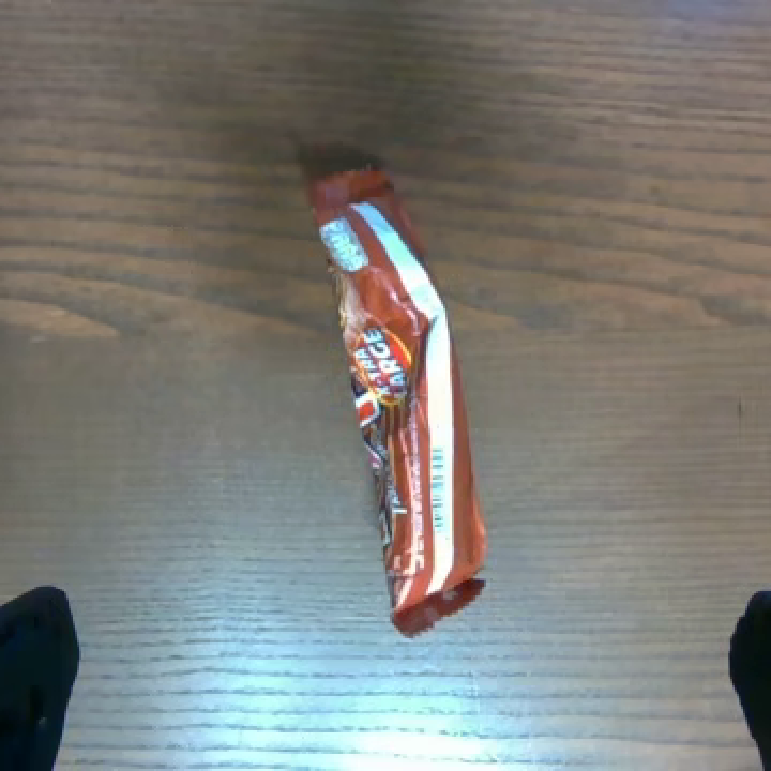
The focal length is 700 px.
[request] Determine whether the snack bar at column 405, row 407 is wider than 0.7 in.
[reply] Yes.
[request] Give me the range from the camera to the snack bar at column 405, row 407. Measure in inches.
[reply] 10.0
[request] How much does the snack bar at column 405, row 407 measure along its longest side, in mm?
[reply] 180
